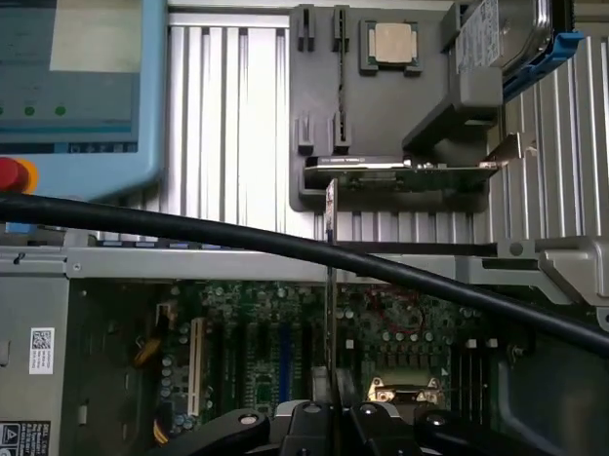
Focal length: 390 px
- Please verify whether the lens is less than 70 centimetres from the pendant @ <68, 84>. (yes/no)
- Yes
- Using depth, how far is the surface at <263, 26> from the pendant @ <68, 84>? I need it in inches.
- Approximately 8.0 inches
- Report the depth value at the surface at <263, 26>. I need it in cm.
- Approximately 41.4 centimetres
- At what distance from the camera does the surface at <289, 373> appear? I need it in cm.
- Approximately 36.1 centimetres
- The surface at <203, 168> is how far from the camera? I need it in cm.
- Approximately 39.6 centimetres
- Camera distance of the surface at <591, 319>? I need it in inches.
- Approximately 9.4 inches
